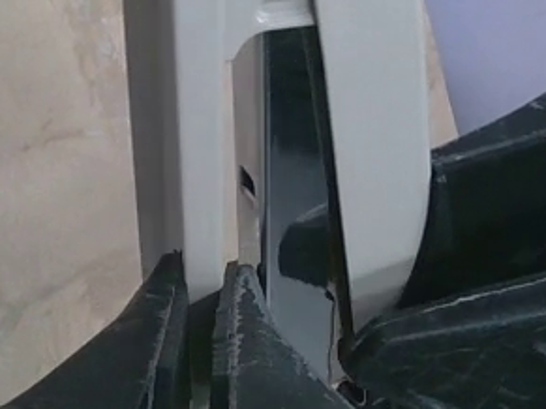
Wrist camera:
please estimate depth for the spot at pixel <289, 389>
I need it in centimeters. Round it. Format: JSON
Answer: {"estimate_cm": 8}
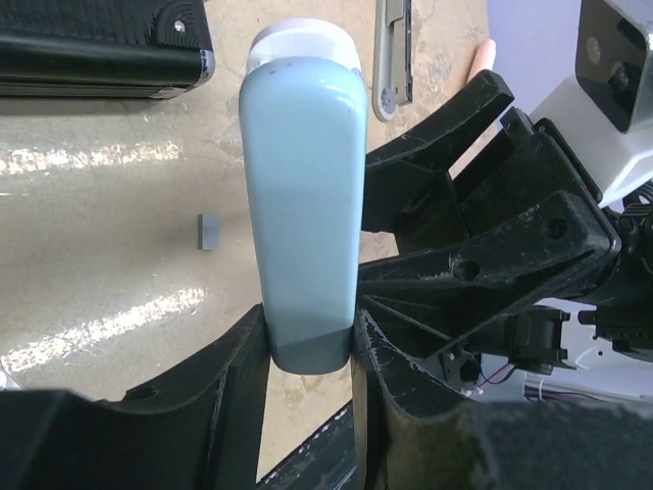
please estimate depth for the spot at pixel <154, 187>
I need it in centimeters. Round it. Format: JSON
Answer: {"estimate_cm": 25}
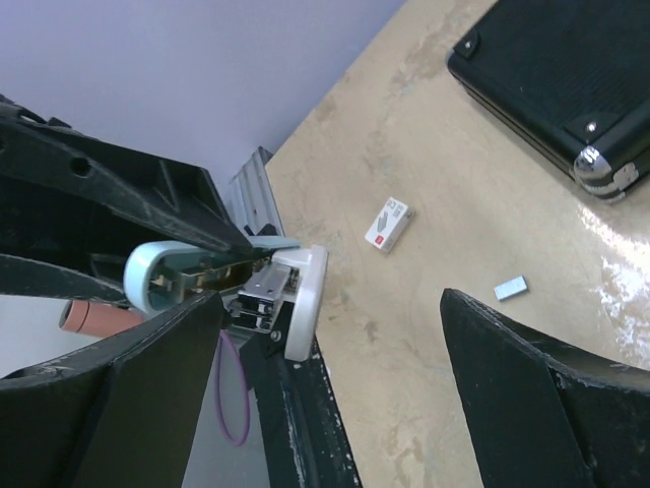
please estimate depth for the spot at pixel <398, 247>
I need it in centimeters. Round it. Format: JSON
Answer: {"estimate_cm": 42}
